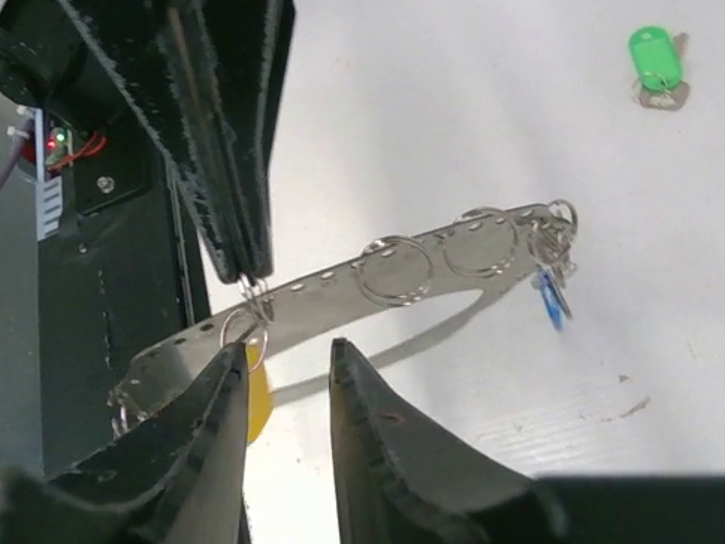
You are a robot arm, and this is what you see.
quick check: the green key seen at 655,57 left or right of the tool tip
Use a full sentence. The green key seen at 655,57 lies to the gripper's right.
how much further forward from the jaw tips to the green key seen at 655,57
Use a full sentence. Projected onto the approach axis, the distance from the fingertips to the green key seen at 655,57 comes to 26 centimetres.
